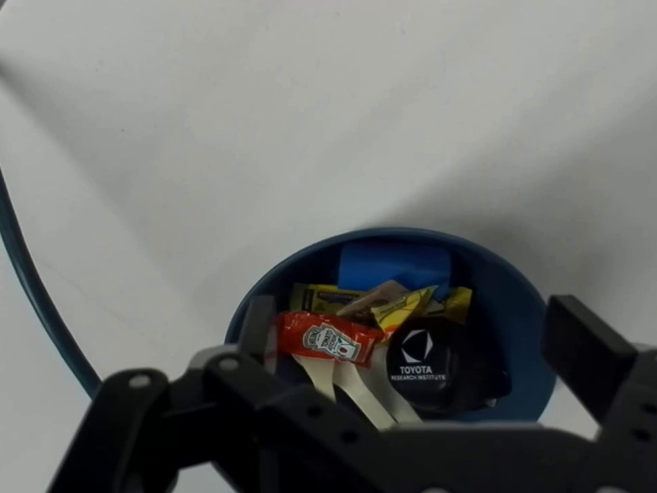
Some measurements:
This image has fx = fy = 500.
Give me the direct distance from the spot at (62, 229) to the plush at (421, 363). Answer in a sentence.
The real-world distance between the spot at (62, 229) and the plush at (421, 363) is approximately 22.5 cm.
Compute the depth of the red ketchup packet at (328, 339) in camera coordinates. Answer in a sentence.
The red ketchup packet at (328, 339) appears at a camera distance of 28.6 cm.
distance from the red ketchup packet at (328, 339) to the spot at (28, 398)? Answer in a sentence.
The distance separating the red ketchup packet at (328, 339) and the spot at (28, 398) is roughly 24.3 cm.
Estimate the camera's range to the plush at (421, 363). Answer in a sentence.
The distance from the camera to the plush at (421, 363) is 27.3 cm.
